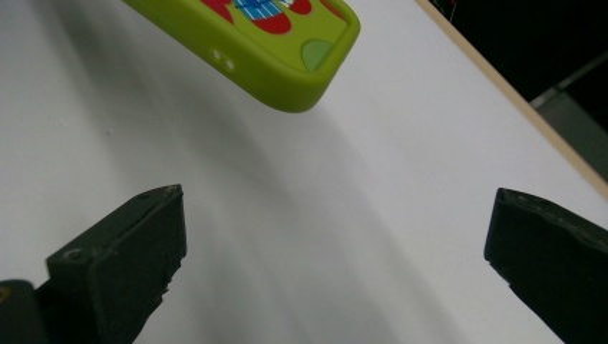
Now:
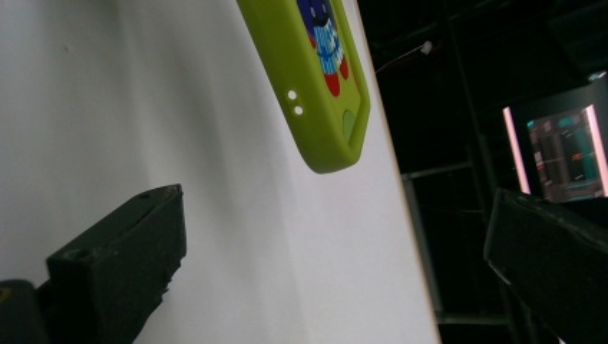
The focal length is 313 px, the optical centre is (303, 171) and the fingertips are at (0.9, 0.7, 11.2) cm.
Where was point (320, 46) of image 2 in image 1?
[242, 1]
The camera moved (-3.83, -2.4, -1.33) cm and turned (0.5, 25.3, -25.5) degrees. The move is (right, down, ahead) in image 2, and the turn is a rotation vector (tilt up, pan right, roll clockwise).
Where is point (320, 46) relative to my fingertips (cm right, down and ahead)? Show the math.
Same point in image 1: (242, 1)
Lens distortion: small
With the camera's turn undone = (242, 1) rotated by (-0.5, -25.3, 25.5) degrees = (180, -63)
Disparity in x = 180 - 320 = -140 px
Pixels from centre = 180 - 303 = -123 px
Depth = (focal length * move right - pixels from centre * move ahead) / disparity = (313 * (-3.83) - (-123) * (-1.33)) / (-140) = (-1198.79 - 163.59) / (-140) = -1362.38 / (-140) = 9.7 cm
Right of the camera = (x - centre x) * depth / focal length = (320 - 303) * 9.7 / 313 = 0.5 cm
Down from the camera = (y - centre y) * depth / focal length = (46 - 171) * 9.7 / 313 = -3.9 cm
Offset = (right, down, depth) - fingertips = (0.5, -3.9, 9.7) - (0.9, 0.7, 11.2) = (-0.4, -4.6, -1.5) cm
Between the fingers? no
